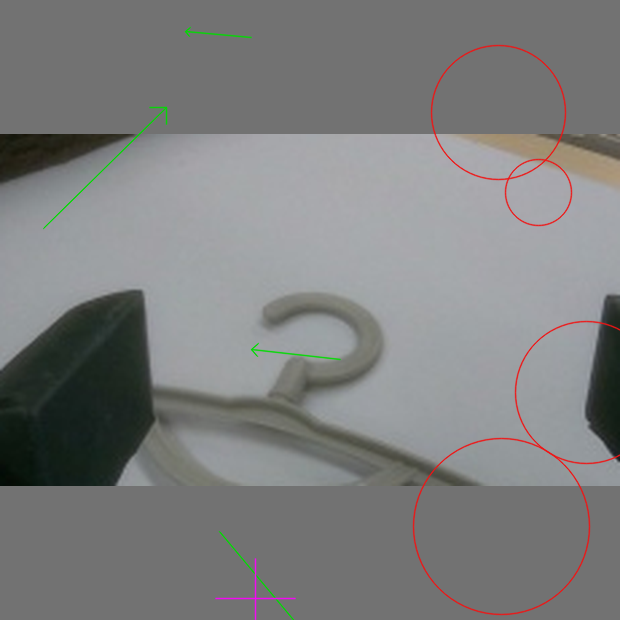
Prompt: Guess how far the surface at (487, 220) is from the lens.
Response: The distance from the camera to the surface at (487, 220) is 379 mm.

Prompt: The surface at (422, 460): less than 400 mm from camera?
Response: Yes

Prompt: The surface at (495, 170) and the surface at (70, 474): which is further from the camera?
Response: Of the surface at (495, 170) and the surface at (70, 474), the one with the larger depth is the surface at (495, 170).

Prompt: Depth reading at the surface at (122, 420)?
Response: In this image, the depth of the surface at (122, 420) is roughly 87 mm.

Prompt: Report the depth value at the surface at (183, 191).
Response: The surface at (183, 191) appears at a camera distance of 409 mm.

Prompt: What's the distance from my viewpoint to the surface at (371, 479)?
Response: The surface at (371, 479) is at a depth of 224 mm.

